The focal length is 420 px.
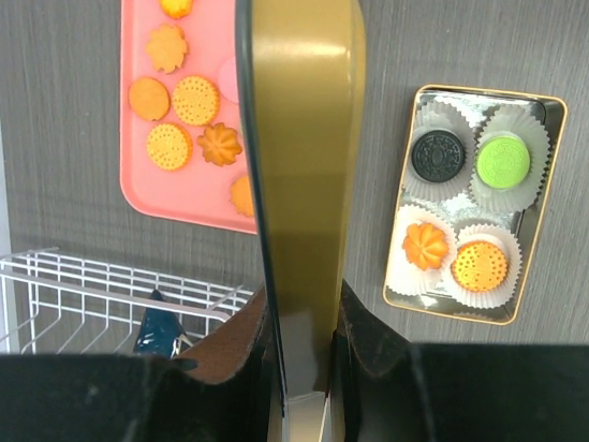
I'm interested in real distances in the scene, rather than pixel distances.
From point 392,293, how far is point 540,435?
36.5cm

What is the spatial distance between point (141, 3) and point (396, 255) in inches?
13.59

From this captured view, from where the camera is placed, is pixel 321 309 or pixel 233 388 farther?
pixel 321 309

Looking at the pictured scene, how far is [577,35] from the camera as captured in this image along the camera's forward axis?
13.23 inches

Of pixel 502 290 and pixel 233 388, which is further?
pixel 502 290

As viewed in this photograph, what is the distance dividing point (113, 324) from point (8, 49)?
1.053 ft

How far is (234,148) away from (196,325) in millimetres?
202

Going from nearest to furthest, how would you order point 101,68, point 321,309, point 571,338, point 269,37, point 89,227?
1. point 269,37
2. point 321,309
3. point 571,338
4. point 101,68
5. point 89,227

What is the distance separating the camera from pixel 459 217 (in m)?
0.376

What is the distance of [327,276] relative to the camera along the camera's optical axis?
70 mm

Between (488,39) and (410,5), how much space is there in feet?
0.239

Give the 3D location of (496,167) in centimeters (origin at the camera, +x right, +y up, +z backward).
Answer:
(17.6, 4.6, -35.9)

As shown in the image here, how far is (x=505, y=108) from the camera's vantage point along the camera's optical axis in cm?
34.0

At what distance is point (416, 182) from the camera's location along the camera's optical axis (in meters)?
0.379

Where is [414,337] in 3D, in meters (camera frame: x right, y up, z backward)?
(0.124, -0.120, -0.425)

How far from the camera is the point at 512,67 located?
35.3cm

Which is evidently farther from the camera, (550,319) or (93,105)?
(93,105)

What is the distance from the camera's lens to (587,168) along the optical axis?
0.355 metres

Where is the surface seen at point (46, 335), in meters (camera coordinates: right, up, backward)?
(-0.306, -0.142, -0.529)

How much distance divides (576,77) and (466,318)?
0.224 m

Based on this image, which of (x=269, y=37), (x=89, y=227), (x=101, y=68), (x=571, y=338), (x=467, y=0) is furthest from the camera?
(x=89, y=227)

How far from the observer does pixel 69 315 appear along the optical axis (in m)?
0.514

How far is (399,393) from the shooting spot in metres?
0.039
